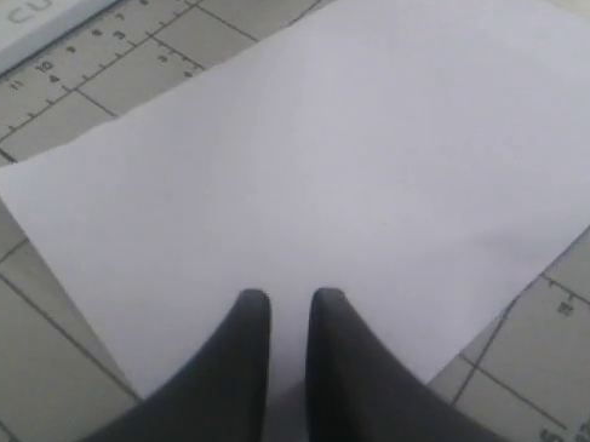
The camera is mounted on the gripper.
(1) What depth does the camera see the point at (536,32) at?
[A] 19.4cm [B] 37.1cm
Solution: [A] 19.4cm
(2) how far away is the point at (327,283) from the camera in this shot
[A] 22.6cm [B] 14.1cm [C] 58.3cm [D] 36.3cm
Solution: [B] 14.1cm
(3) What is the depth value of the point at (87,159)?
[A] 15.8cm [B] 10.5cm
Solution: [A] 15.8cm
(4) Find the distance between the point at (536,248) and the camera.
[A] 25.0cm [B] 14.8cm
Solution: [B] 14.8cm
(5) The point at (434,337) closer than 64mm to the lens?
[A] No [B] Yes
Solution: [A] No
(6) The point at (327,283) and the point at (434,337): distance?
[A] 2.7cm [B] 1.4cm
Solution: [A] 2.7cm
